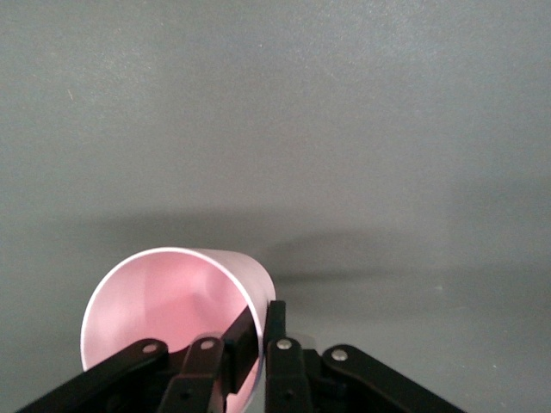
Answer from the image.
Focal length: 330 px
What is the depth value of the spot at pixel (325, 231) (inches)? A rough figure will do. Close to 10 in.
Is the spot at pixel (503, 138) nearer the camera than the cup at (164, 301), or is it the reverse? It's the cup at (164, 301).
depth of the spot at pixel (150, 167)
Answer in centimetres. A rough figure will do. About 24 cm.
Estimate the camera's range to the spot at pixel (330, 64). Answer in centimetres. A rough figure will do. I'd say 22 cm.
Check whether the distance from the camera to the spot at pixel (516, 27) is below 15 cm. no
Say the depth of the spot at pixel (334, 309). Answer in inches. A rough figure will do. Approximately 10 in.
